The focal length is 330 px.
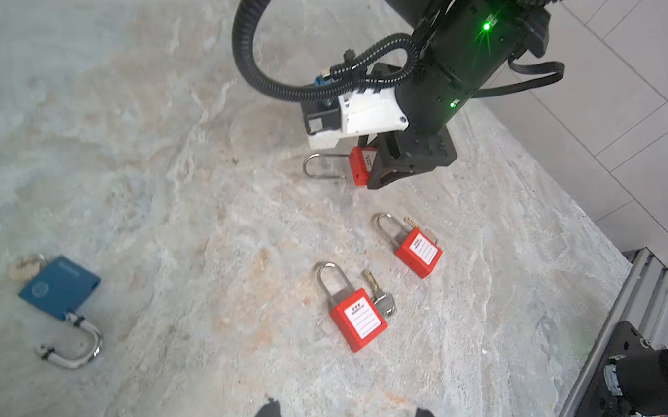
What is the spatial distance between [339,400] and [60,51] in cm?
46.5

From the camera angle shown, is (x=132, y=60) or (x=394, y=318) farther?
(x=132, y=60)

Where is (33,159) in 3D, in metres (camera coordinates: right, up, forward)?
(-0.278, 0.042, 0.320)

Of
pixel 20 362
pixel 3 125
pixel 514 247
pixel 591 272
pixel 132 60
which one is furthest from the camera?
pixel 591 272

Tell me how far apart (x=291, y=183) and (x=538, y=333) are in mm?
361

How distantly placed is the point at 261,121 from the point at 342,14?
34.3 centimetres

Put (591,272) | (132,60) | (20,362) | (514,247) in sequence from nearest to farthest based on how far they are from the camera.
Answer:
1. (20,362)
2. (132,60)
3. (514,247)
4. (591,272)

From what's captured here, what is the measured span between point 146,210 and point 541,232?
0.548 metres

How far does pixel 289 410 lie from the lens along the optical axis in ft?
0.902

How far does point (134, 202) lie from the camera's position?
329 mm

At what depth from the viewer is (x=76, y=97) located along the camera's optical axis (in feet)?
1.212

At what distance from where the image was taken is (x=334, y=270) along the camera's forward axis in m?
0.360

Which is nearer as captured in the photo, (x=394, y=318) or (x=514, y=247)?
(x=394, y=318)

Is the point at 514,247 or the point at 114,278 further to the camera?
the point at 514,247

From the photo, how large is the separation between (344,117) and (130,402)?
10.50 inches

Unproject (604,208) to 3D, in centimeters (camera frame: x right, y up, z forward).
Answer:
(52.6, -0.2, 62.5)

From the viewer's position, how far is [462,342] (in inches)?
14.36

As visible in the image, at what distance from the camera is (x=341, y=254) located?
14.70 inches

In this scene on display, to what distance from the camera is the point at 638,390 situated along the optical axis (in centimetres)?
35.9

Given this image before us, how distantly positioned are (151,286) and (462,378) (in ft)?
1.052

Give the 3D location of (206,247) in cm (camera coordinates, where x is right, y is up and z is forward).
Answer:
(-12.5, -3.7, 32.7)

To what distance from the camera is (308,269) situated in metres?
0.351

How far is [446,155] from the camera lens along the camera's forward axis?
317 millimetres
